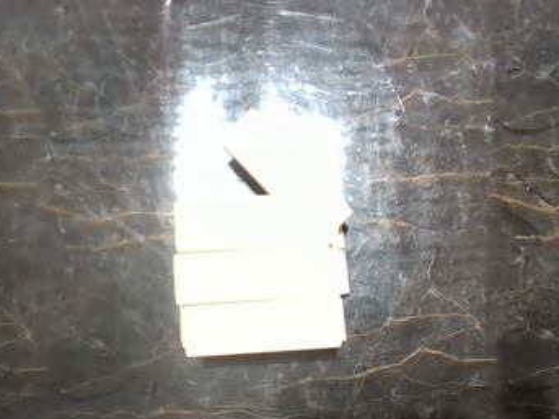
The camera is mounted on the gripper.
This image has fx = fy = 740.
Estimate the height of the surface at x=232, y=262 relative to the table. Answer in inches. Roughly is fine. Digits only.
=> 3
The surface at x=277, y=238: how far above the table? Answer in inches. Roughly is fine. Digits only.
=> 3
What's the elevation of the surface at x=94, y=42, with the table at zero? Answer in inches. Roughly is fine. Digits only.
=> 0
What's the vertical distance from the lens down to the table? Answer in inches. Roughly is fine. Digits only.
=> 17
